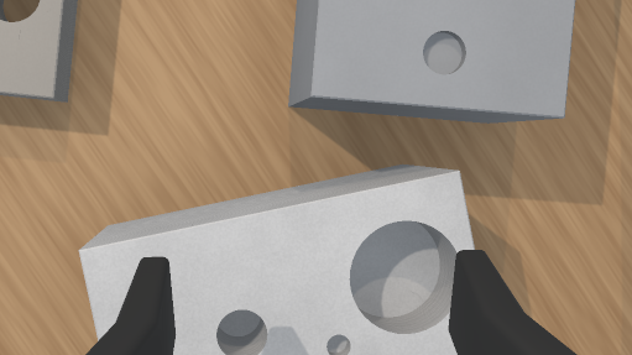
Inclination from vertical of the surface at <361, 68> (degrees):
90 degrees
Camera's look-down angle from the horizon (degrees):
81 degrees
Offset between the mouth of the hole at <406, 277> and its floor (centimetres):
2.2 cm
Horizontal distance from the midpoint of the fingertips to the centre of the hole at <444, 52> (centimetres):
7.8 cm
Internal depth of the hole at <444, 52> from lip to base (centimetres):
0.4 cm
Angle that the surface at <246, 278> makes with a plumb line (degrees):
90 degrees
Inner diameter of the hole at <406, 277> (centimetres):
3.4 cm
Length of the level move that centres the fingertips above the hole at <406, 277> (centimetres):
3.5 cm
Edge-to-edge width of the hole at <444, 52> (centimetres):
1.3 cm
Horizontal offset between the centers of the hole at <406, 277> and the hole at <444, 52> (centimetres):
6.8 cm
